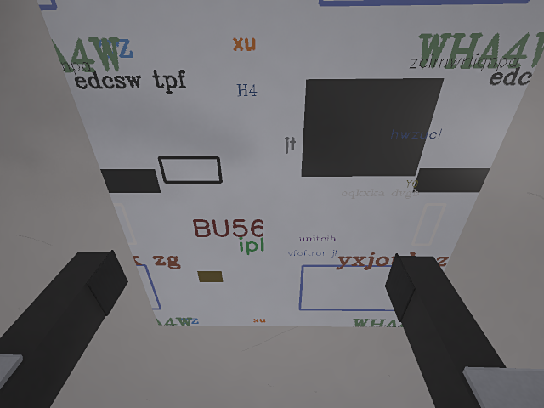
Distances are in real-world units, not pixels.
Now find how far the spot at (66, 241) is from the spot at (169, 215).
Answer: From the spot at (169, 215) to the spot at (66, 241) it is 7.5 centimeters.
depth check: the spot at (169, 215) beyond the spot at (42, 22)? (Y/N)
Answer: Y.
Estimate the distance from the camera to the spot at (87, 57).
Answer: As far as I can tell, the spot at (87, 57) is 11.7 centimeters from the camera.
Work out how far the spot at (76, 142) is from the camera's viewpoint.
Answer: As far as I can tell, the spot at (76, 142) is 13.8 centimeters from the camera.
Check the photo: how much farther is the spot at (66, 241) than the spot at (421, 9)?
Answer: The range offset of the spot at (66, 241) beyond the spot at (421, 9) is 6.6 centimeters.
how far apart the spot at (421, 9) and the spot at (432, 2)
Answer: The direct distance between the spot at (421, 9) and the spot at (432, 2) works out to 0.4 centimeters.
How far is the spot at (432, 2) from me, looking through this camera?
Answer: The depth at the spot at (432, 2) is 10.6 centimeters.
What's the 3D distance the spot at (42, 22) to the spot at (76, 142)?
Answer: Straight-line distance, the spot at (42, 22) to the spot at (76, 142): 5.2 centimeters.
